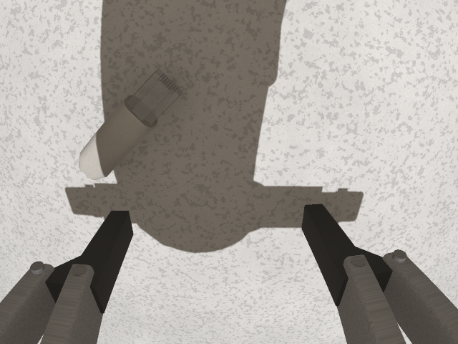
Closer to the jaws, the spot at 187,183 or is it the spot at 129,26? the spot at 187,183
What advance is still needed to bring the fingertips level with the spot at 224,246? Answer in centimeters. 1.6 cm
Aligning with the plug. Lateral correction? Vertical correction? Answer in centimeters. 3.1 cm left; 3.9 cm up
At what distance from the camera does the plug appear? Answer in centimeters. 9.5 cm
